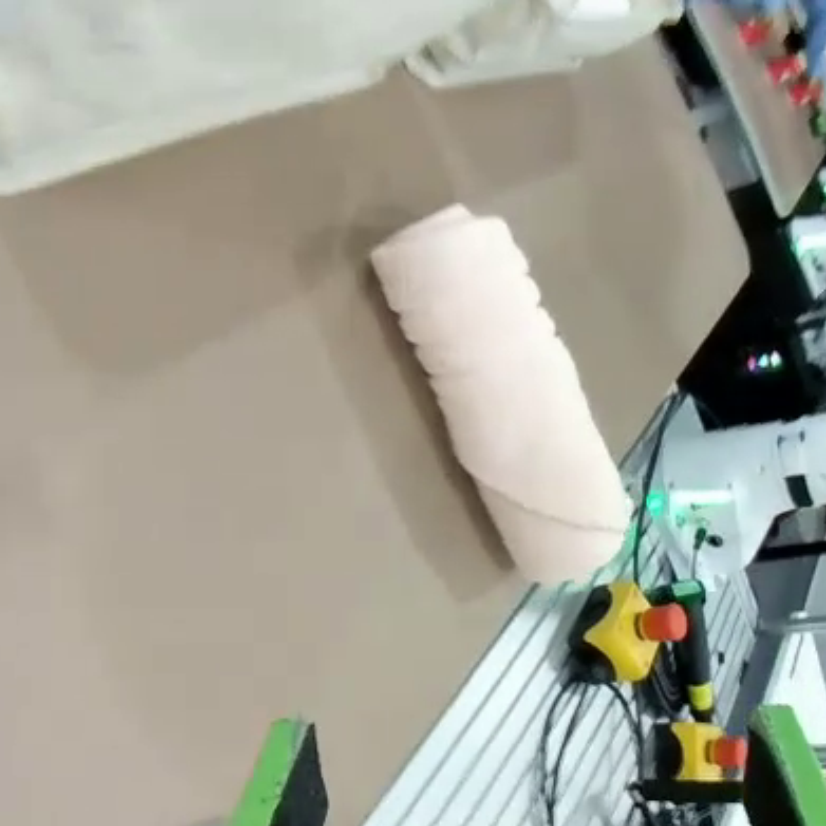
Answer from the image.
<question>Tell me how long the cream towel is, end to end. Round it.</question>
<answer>Roughly 21 cm.</answer>
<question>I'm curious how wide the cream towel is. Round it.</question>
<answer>Roughly 8 cm.</answer>
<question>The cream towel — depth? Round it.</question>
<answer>Roughly 39 cm.</answer>
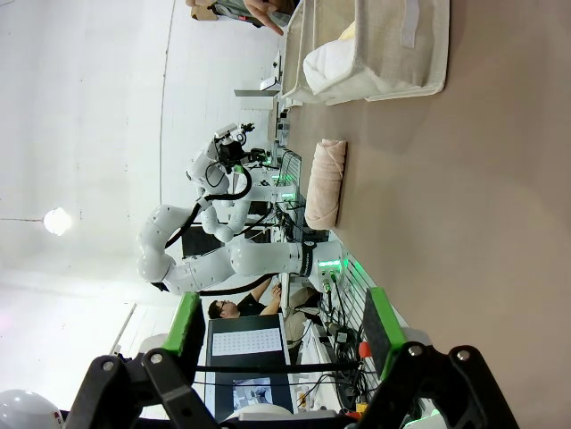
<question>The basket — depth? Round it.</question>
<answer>Roughly 34 cm.</answer>
